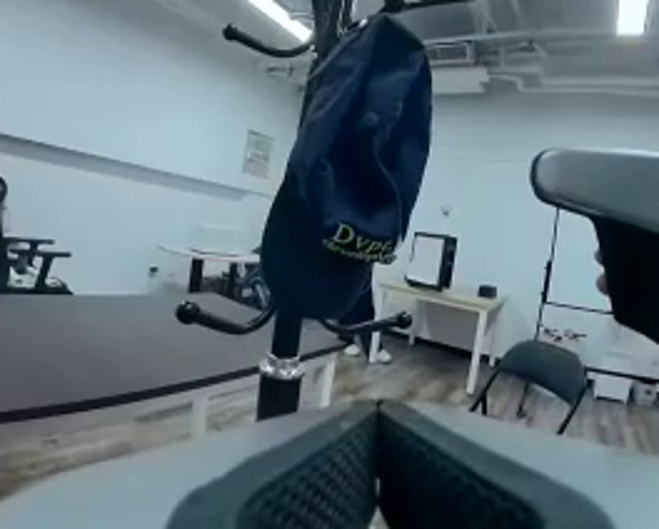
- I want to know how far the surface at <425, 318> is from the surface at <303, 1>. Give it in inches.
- 136.8 inches
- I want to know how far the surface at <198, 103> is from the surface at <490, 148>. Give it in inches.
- 125.5 inches
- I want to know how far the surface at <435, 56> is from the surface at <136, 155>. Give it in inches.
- 122.4 inches
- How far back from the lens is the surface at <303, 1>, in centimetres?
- 312.4 centimetres
